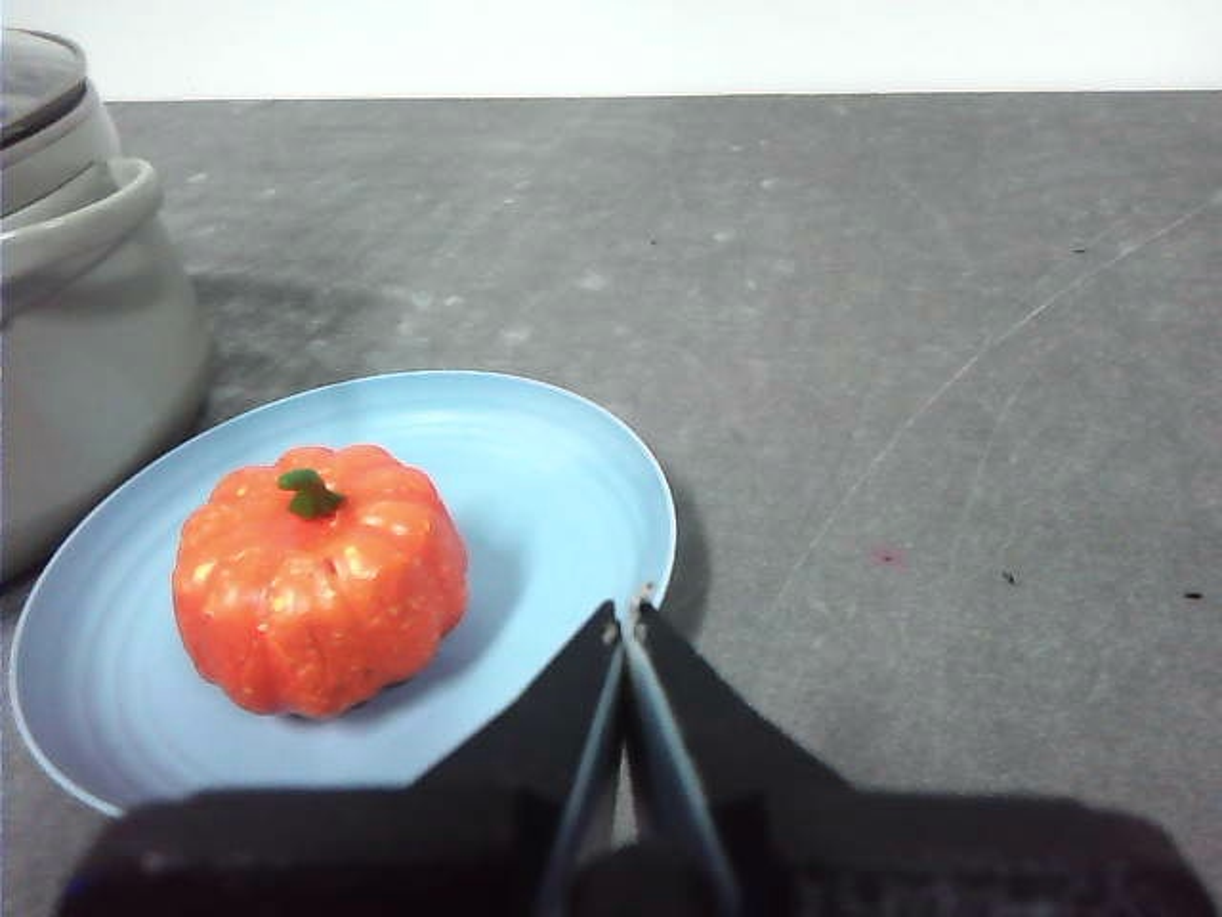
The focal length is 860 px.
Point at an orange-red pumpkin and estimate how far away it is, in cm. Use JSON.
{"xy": [319, 575], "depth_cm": 22.0}
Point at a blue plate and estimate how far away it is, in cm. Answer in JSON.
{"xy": [556, 478], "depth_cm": 32.0}
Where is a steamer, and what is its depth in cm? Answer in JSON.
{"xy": [75, 344], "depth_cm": 27.8}
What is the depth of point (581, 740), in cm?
8.7
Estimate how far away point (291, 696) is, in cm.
22.5
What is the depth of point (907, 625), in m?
0.263
